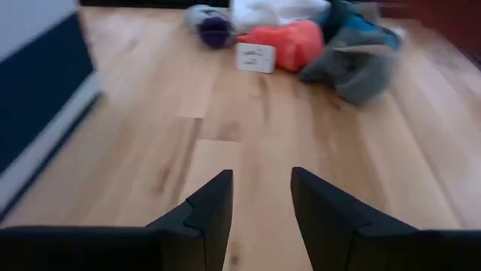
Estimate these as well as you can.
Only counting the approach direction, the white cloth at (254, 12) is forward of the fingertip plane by 31.1 centimeters.
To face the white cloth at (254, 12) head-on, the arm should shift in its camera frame up.
